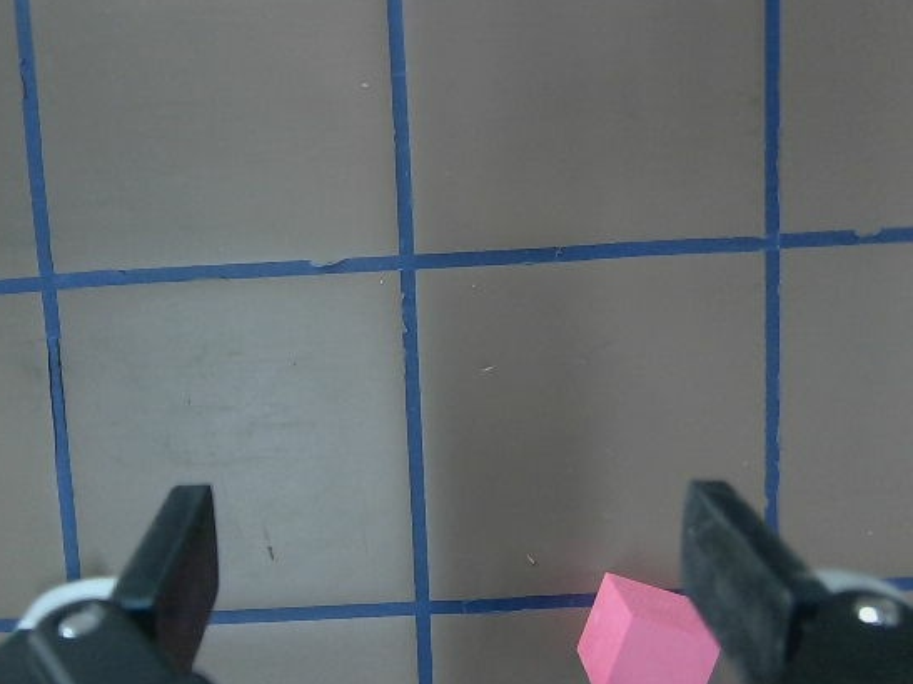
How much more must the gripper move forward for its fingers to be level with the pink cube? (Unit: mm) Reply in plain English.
Looks like 264 millimeters.
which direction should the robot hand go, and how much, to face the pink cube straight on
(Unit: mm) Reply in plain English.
Move 134 millimeters right and 221 millimeters down.
